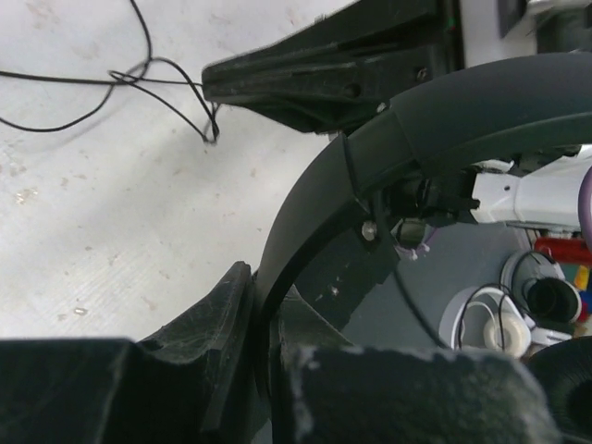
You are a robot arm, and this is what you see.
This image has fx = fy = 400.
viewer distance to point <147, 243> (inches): 16.6
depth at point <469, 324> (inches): 29.6
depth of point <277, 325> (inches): 3.5
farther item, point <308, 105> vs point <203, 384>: point <308, 105>
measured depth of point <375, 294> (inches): 24.7
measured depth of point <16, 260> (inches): 13.8
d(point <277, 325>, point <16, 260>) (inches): 14.4
